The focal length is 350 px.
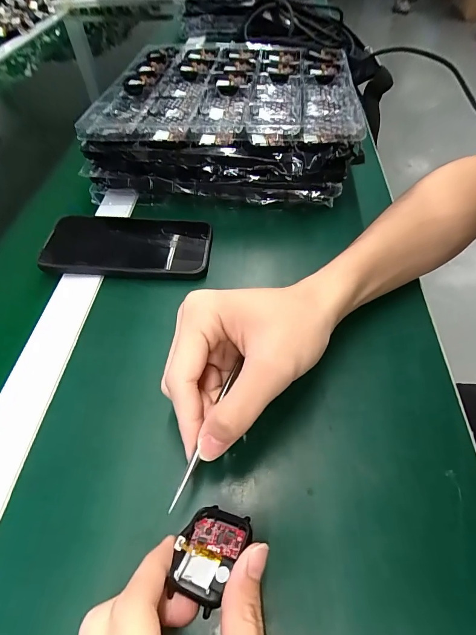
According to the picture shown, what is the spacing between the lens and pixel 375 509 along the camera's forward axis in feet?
0.73

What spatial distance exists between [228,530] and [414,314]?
22.8 centimetres

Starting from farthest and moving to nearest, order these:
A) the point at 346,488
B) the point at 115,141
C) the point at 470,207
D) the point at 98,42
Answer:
the point at 98,42, the point at 115,141, the point at 470,207, the point at 346,488

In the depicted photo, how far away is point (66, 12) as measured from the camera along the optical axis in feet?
3.77

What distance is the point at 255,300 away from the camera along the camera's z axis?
222 millimetres

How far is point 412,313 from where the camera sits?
0.30 metres

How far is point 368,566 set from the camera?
20.7 cm

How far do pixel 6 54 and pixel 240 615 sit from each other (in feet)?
4.57

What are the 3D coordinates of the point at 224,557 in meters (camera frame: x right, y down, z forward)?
(-0.007, 0.127, 0.184)

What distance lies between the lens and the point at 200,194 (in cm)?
38.5

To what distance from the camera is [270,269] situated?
1.424ft

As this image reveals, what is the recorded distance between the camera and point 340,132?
333 mm

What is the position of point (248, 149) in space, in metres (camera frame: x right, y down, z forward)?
(0.010, -0.165, 0.342)

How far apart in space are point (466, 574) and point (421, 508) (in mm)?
36

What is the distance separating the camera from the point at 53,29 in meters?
1.14

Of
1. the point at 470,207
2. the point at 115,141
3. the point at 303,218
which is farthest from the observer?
the point at 303,218

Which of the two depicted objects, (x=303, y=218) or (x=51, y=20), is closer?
(x=303, y=218)

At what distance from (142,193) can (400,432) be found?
0.35 m

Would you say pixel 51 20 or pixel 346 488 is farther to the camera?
pixel 51 20

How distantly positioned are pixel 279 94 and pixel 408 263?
0.839 feet

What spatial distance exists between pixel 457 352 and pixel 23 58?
1.71 m

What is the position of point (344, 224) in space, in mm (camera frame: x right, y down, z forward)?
(122, -108, 401)

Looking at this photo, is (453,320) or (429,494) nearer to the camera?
(429,494)
